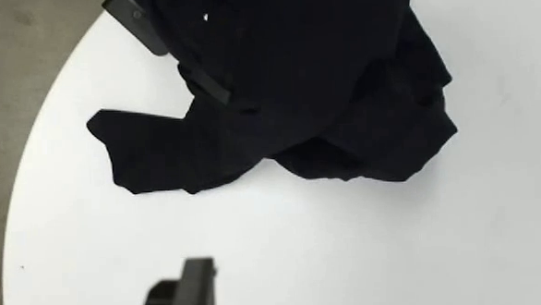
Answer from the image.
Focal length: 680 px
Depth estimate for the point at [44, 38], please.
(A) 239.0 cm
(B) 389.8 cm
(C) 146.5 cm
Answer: C
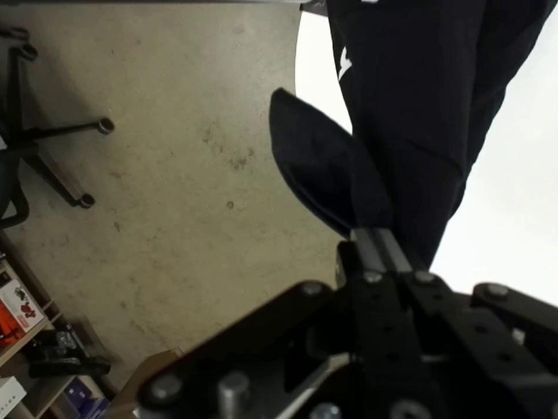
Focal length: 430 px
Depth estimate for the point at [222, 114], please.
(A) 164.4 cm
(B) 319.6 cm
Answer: A
